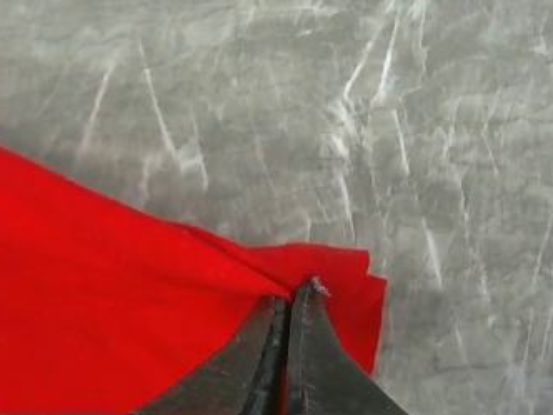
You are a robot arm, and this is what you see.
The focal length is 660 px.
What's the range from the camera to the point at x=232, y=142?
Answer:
~254mm
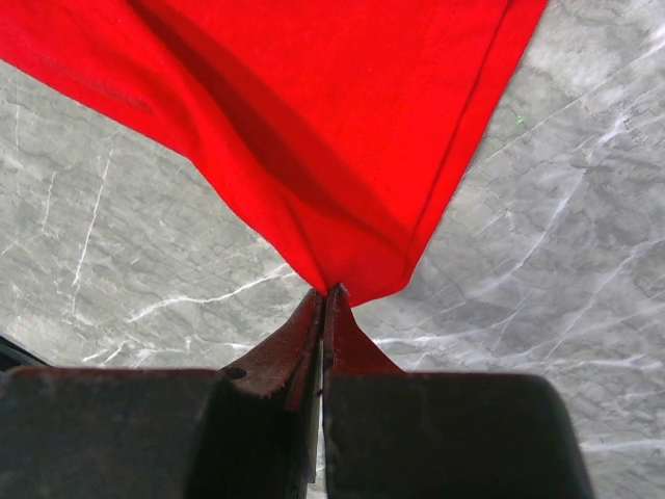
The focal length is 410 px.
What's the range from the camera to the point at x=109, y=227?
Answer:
~193mm
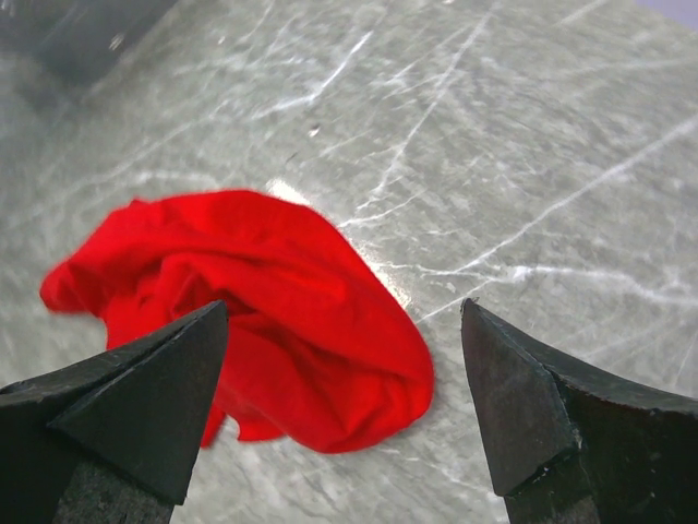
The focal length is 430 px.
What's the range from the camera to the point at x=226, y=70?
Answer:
~469mm
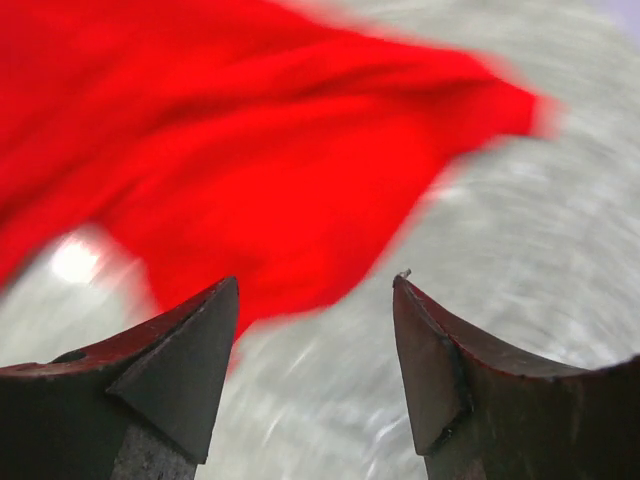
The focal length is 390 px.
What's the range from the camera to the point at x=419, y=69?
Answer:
~281mm
